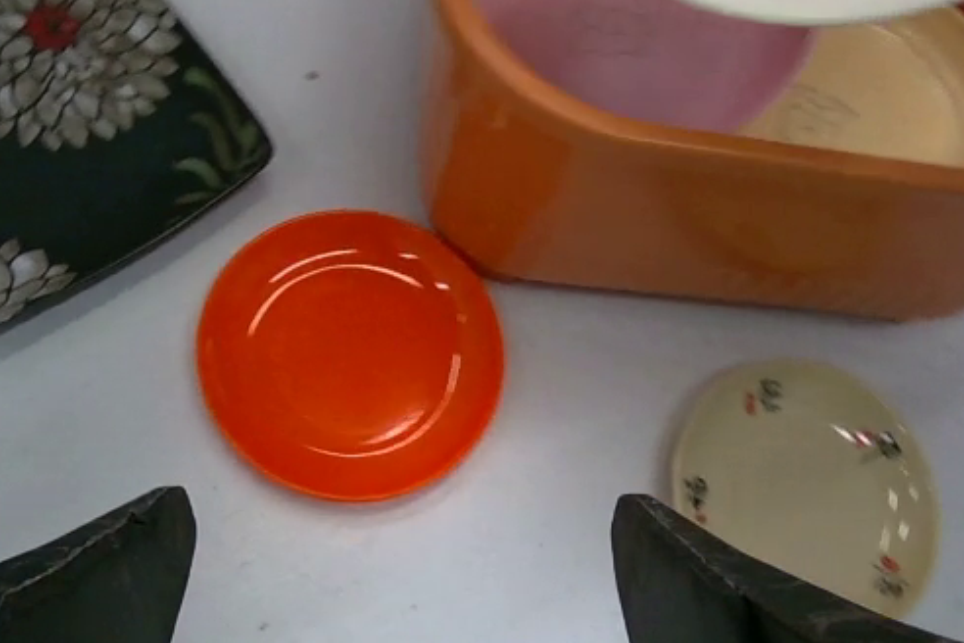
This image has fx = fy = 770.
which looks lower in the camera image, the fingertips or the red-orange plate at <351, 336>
the fingertips

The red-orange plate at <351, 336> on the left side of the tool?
yes

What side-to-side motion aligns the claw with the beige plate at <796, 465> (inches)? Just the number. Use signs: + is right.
+8.1

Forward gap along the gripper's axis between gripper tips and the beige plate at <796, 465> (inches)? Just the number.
6.5

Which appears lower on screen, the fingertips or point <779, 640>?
point <779, 640>

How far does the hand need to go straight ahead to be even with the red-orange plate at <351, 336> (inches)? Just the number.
7.8

